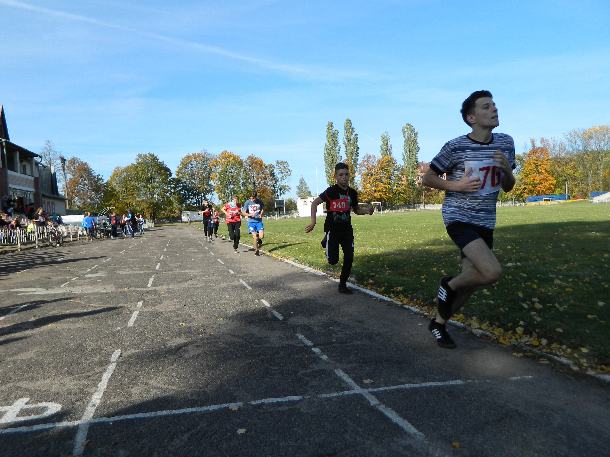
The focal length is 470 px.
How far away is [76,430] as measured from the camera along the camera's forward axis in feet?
10.5

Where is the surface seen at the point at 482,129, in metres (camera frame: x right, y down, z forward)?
(1.74, -0.98, 4.62)

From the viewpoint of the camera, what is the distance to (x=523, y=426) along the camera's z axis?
3127 mm

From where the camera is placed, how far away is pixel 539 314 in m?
5.76

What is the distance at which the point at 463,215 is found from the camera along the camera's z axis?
4.54 m

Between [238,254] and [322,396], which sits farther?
[238,254]

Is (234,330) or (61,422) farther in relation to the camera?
(234,330)

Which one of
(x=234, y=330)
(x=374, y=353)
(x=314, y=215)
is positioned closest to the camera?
(x=374, y=353)

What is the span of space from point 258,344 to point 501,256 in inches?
313

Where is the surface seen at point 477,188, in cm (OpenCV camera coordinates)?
(158, -36, 430)

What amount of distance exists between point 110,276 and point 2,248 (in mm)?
14634

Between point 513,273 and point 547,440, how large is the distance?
6.17 meters

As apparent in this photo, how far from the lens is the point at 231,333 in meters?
5.70

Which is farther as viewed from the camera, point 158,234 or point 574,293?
point 158,234

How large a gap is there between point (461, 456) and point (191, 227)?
216 feet

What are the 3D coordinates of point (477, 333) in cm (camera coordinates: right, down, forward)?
(197, 120, 537)

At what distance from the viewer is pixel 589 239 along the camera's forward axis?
1443 cm

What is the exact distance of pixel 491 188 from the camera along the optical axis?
14.9 feet

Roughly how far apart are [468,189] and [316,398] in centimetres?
231

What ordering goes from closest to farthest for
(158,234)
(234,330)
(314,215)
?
1. (234,330)
2. (314,215)
3. (158,234)

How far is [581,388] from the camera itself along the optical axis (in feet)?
12.3

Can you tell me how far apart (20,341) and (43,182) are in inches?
2144

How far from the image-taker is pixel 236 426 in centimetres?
319
